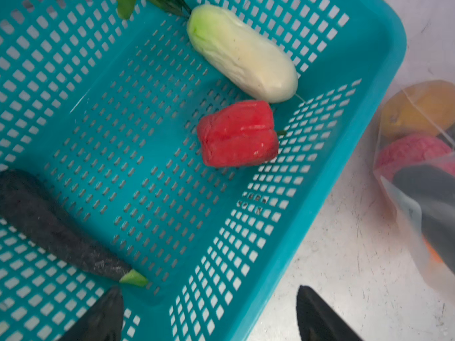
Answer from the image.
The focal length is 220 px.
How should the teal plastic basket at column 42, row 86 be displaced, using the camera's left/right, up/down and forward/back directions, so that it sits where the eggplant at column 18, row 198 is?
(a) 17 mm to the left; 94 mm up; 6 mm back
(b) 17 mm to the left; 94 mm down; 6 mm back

(b) 17 mm to the left; 94 mm down; 6 mm back

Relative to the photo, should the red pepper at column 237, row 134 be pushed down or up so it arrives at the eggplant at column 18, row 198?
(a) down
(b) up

(a) down

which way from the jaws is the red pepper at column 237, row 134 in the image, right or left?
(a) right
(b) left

(a) right

